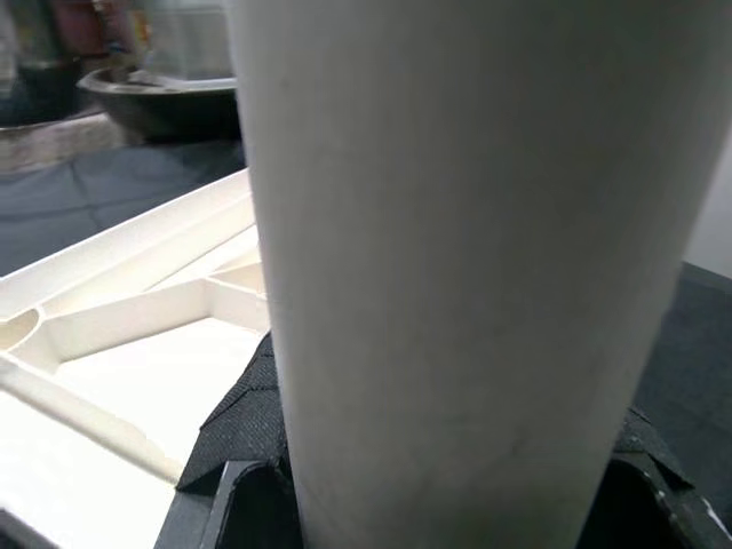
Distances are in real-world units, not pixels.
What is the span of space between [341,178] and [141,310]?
0.234 m

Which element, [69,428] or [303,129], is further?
[69,428]

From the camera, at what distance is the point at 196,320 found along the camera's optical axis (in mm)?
270

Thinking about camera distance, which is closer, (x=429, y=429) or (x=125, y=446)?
(x=429, y=429)

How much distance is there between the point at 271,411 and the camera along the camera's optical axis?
6.7 cm

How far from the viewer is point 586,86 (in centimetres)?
4.5

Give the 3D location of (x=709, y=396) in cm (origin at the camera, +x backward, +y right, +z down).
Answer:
(-23.8, 17.8, 6.5)

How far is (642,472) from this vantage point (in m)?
0.064

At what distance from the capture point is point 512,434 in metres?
0.061

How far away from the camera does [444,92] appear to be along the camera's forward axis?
0.047 m

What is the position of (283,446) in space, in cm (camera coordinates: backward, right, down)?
(-6.2, -1.1, 2.4)

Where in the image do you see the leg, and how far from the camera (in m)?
(480,263), 0.052 m

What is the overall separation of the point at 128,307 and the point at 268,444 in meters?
0.218

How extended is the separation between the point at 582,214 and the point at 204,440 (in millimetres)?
58

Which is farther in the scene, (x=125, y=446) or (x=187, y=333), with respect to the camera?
(x=187, y=333)

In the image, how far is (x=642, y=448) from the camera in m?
0.067

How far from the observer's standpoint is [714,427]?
22.4cm
